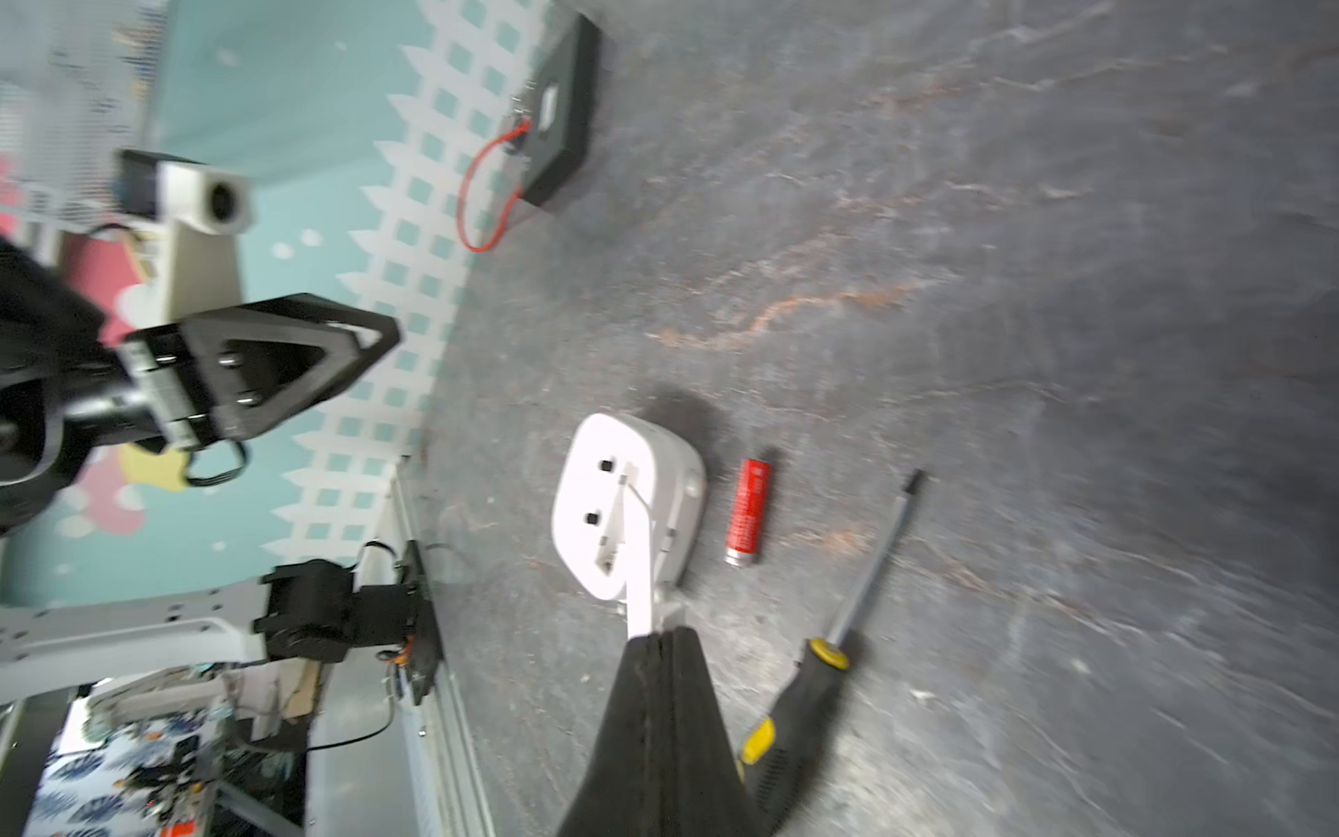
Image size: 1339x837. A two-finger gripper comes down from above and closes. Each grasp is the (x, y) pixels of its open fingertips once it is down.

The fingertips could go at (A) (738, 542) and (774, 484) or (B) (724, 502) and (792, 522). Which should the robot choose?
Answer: B

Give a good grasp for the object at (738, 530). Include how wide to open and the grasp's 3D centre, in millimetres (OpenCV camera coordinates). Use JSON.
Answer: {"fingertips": [[730, 504], [785, 524]], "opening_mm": 34, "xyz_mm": [47, 50, 230]}

